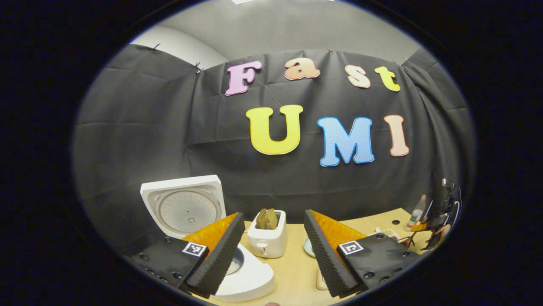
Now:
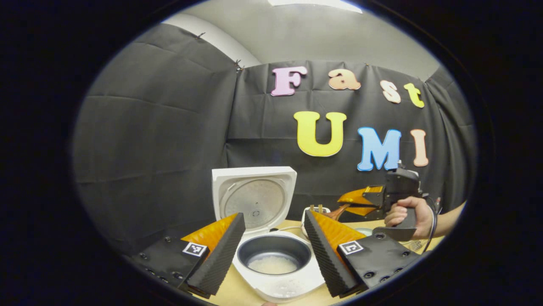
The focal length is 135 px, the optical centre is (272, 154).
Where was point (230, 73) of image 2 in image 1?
[188, 78]
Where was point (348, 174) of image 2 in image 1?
[312, 171]
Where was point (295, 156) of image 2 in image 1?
[252, 156]
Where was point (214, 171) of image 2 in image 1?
[143, 184]
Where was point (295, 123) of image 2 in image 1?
[247, 121]
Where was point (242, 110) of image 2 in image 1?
[199, 114]
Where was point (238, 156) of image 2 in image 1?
[199, 161]
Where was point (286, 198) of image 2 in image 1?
[218, 205]
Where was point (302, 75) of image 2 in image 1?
[256, 70]
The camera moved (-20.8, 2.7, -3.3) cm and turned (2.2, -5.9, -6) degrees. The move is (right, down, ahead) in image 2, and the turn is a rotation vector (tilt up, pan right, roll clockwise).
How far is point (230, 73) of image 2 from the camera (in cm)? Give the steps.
Match in image 1: (188, 78)
Lens distortion: too large to triangulate
Depth by eye ~ 102.9 cm
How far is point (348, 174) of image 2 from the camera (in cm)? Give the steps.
Match in image 1: (312, 171)
Lens distortion: too large to triangulate
Depth by eye ~ 79.1 cm
